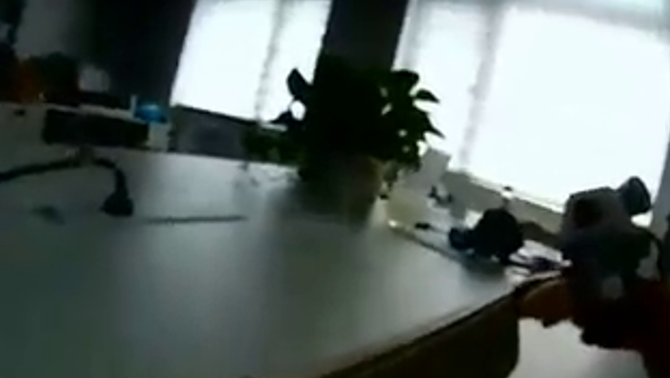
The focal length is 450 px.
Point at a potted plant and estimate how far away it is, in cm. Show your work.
Position in the image: (355, 127)
Edges: (309, 79), (399, 169)
Size in the image = sqrt((399 - 309)**2 + (169 - 79)**2) = 127 px
Physical size ~ 31.0 cm
Depth = focal length * physical size / size in the image = 450 * 31.0 / 127 = 109.8 cm
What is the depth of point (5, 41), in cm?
355.5
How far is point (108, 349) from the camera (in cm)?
23.4
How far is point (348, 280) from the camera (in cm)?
48.1
